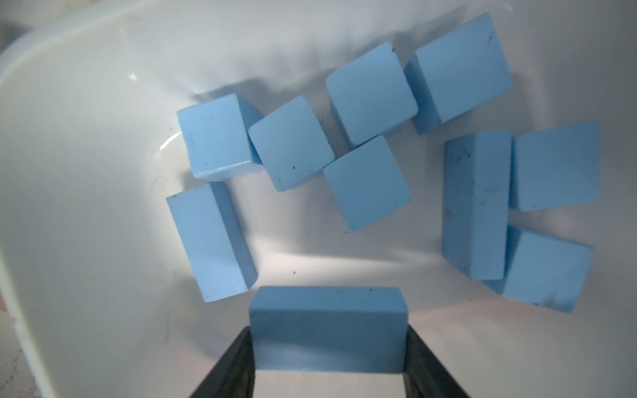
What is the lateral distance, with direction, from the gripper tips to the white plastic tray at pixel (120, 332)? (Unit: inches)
3.8 inches left.
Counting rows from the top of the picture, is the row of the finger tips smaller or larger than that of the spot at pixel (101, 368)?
The row number is smaller for the finger tips.
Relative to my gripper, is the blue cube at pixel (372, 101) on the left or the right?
The blue cube at pixel (372, 101)? right.
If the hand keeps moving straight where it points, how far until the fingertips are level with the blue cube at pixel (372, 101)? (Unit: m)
About 0.041 metres.
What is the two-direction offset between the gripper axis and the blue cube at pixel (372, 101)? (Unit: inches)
It's 0.8 inches right and 3.2 inches up in the gripper's frame.
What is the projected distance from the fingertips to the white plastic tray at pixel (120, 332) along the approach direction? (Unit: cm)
Around 0.8 centimetres forward.
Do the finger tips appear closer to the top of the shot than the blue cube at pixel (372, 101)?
No.
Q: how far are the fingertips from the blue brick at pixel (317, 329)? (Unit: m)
Close to 0.014 metres.
